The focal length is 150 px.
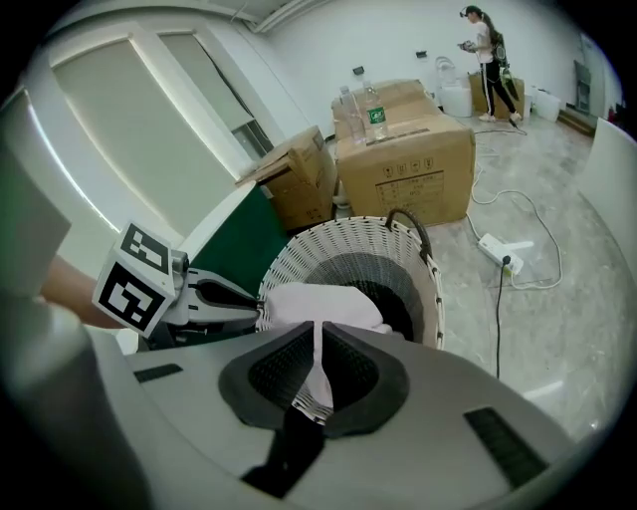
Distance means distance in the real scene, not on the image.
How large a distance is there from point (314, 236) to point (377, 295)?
298 millimetres

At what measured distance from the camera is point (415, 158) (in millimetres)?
437

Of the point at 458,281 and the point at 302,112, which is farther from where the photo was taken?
the point at 302,112

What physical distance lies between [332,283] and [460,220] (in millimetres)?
697

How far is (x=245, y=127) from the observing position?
1.405 meters

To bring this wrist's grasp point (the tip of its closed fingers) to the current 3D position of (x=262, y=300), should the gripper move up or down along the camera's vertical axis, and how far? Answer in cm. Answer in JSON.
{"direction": "down", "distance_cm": 6.0}

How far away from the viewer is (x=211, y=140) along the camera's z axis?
93.5 centimetres

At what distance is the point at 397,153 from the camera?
443mm

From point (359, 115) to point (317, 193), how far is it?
0.436m

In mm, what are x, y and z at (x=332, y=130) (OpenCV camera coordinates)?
(204, -2148, 2287)

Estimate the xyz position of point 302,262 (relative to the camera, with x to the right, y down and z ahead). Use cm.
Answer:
(-5.9, 3.5, 45.8)

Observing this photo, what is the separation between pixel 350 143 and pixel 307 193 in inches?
13.52

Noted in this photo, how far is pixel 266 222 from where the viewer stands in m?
0.655

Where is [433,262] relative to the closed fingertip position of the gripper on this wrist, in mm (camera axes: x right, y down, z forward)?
(176, -36, 91)

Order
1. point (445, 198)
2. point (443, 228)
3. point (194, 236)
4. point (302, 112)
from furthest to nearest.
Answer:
point (302, 112) → point (194, 236) → point (443, 228) → point (445, 198)

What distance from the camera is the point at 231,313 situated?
0.161 meters

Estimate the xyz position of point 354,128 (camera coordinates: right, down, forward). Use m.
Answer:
(0.134, -0.490, 0.503)

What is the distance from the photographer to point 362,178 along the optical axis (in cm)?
54.5

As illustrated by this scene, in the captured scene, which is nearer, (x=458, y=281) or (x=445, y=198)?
(x=458, y=281)

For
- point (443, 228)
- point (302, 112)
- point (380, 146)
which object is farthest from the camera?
point (302, 112)

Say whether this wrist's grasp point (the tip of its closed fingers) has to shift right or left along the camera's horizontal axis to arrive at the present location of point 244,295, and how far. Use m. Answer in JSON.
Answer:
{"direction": "left", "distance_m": 0.107}

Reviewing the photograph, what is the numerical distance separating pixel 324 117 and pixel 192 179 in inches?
91.48

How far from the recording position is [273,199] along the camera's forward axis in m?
0.840

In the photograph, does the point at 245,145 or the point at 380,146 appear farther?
the point at 245,145

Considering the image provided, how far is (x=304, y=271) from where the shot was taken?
0.470 metres

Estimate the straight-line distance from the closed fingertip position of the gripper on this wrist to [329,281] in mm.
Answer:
451

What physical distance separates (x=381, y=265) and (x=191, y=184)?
1347mm
